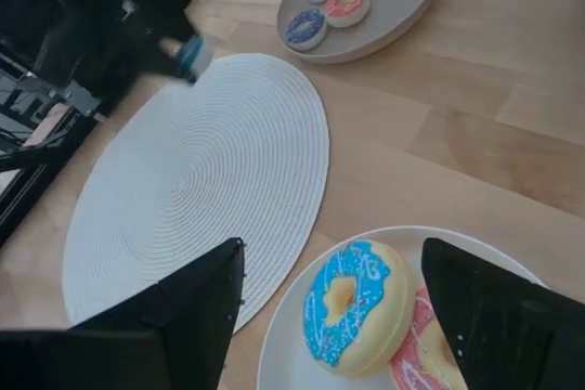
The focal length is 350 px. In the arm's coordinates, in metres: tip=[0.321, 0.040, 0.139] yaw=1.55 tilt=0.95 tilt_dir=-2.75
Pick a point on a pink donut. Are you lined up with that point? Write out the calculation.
Pink donut: at (424, 352)
Going straight down, the gripper lands at: (429, 310)
Error right in the image ~ -0.008 m
Error up in the image ~ -0.021 m
Image right, in the arm's axes = (cos(yaw), sin(yaw)) = (cos(1.55), sin(1.55)) = (0.021, 1.000)
Image up, in the arm's axes = (-sin(yaw), cos(yaw)) = (-1.000, 0.021)
Move = error right * image right + error up * image up = -0.008 * (0.021, 1.000) + (-0.021) * (-1.000, 0.021) = (0.021, -0.008) m
Target = tip + move = (0.321, 0.040) + (0.021, -0.008) = (0.342, 0.032) m
Distance to move = sqrt(0.021**2 + (-0.008)**2) = 0.022 m
Lined up (within 0.02 m)? 0.022 >= 0.02, so no
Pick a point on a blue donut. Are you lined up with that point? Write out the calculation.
Blue donut: at (348, 303)
Going straight down, the gripper lands at: (429, 310)
Error right in the image ~ -0.047 m
Error up in the image ~ 0.007 m
Image right, in the arm's axes = (cos(yaw), sin(yaw)) = (cos(1.55), sin(1.55)) = (0.021, 1.000)
Image up, in the arm's axes = (-sin(yaw), cos(yaw)) = (-1.000, 0.021)
Move = error right * image right + error up * image up = -0.047 * (0.021, 1.000) + 0.007 * (-1.000, 0.021) = (-0.008, -0.047) m
Target = tip + move = (0.321, 0.040) + (-0.008, -0.047) = (0.313, -0.007) m
Distance to move = sqrt((-0.008)**2 + (-0.047)**2) = 0.048 m
Lined up (within 0.02 m)? 0.048 >= 0.02, so no
